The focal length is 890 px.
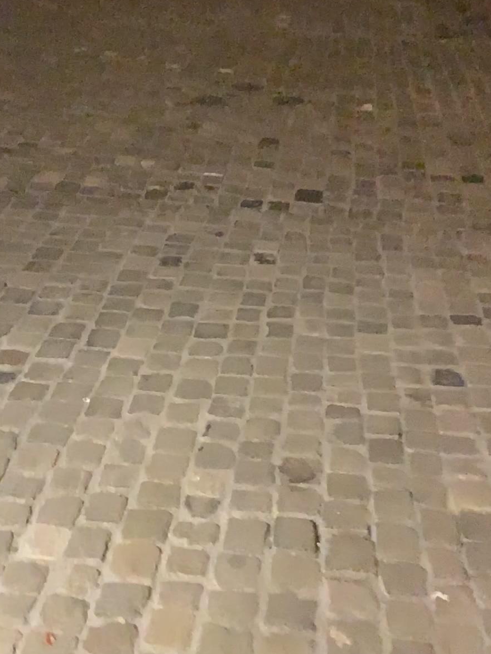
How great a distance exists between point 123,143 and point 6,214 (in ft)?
2.87

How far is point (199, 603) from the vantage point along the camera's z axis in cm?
173

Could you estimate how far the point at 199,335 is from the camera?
2.61 meters

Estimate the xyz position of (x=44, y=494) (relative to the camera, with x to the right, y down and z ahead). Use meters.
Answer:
(-0.45, 0.37, 1.98)

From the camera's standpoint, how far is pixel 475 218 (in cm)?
345

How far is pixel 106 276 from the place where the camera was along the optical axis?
115 inches

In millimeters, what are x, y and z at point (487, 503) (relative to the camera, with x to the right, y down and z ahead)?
(544, 394, 2009)

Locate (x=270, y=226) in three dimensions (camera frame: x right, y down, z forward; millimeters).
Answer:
(93, -375, 3321)

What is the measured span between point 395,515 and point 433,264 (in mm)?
1331

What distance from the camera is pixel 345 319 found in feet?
8.94

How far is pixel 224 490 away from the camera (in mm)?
2021

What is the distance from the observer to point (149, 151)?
13.0 feet

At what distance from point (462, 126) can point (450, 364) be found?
2163mm

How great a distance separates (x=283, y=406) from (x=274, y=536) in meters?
0.48

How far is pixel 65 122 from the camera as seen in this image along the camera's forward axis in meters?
4.23

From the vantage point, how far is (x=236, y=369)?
246cm
